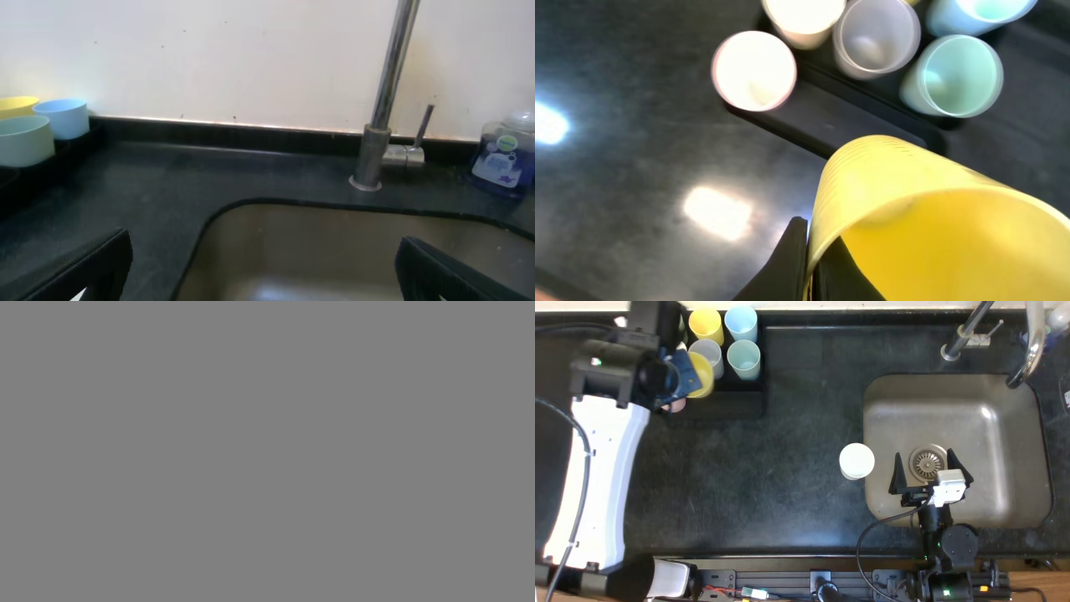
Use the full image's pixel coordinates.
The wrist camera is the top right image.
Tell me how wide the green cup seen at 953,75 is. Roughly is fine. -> It measures about 9 cm.
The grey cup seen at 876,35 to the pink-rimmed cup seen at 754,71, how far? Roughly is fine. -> My estimate is 15 cm.
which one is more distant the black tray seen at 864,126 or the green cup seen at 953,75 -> The black tray is farther.
